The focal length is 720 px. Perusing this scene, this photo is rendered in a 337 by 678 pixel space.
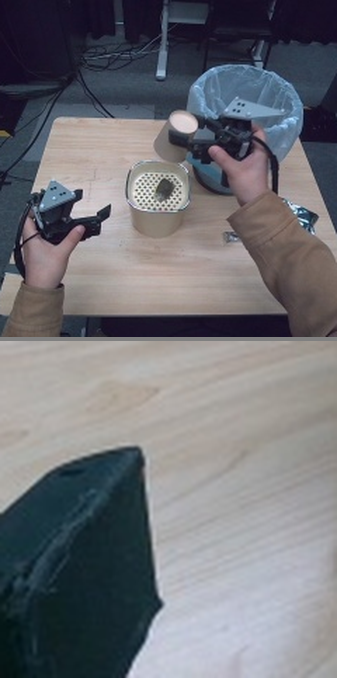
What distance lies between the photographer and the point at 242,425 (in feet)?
1.18

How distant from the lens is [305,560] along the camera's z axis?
0.980 feet

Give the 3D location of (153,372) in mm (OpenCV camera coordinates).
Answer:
(-6, -72, 392)

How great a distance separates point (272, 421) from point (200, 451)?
0.04 m

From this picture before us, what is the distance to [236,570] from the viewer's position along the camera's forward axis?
11.77 inches

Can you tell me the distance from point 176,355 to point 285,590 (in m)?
0.17

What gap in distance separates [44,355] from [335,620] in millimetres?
219

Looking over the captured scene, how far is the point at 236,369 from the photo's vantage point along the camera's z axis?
0.39m

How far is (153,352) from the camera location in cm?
40.3

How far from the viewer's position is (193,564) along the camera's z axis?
11.97 inches

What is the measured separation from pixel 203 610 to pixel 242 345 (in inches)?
6.96

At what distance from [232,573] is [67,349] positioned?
0.18m

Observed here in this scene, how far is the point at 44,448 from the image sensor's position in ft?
1.17

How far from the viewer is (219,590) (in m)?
0.29

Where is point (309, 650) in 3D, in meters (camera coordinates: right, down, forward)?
(0.053, 0.054, 0.270)

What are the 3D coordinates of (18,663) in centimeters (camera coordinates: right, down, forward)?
(-1.4, 1.5, 7.5)

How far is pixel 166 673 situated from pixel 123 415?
14.6 centimetres

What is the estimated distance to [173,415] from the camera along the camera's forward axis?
1.207 feet
